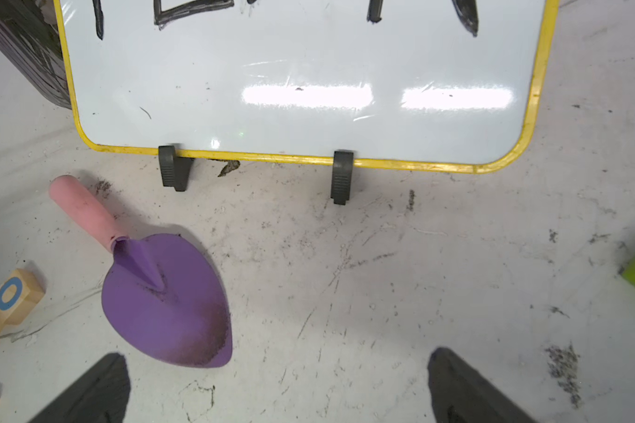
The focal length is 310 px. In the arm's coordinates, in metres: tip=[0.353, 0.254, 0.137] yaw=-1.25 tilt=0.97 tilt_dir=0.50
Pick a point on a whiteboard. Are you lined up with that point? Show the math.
Whiteboard: pixel (277, 75)
Spot straight below the gripper: (321, 368)
Offset right in the image ≈ -0.014 m
Offset up in the image ≈ 0.176 m
Image right, in the arm's axes = (cos(yaw), sin(yaw)) = (cos(-1.25), sin(-1.25)) = (0.315, -0.949)
Image up, in the arm's axes = (-sin(yaw), cos(yaw)) = (0.949, 0.315)
Move = offset right × image right + offset up × image up = -0.014 × (0.315, -0.949) + 0.176 × (0.949, 0.315) = (0.163, 0.069) m
Target = tip + move = (0.353, 0.254) + (0.163, 0.069) = (0.516, 0.323) m
Distance to move = √(0.163² + 0.069²) = 0.177 m
Lined up (within 0.02 m)? 0.177 ≥ 0.02, so no
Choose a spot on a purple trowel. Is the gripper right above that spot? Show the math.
Purple trowel: pixel (165, 307)
Spot straight below the gripper: (321, 368)
Offset right in the image ≈ -0.102 m
Offset up in the image ≈ 0.034 m
Image right, in the arm's axes = (cos(yaw), sin(yaw)) = (cos(-1.25), sin(-1.25)) = (0.315, -0.949)
Image up, in the arm's axes = (-sin(yaw), cos(yaw)) = (0.949, 0.315)
Move = offset right × image right + offset up × image up = -0.102 × (0.315, -0.949) + 0.034 × (0.949, 0.315) = (0.000, 0.108) m
Target = tip + move = (0.353, 0.254) + (0.000, 0.108) = (0.353, 0.362) m
Distance to move = √(0.000² + 0.108²) = 0.108 m
Lined up (within 0.02 m)? 0.108 ≥ 0.02, so no
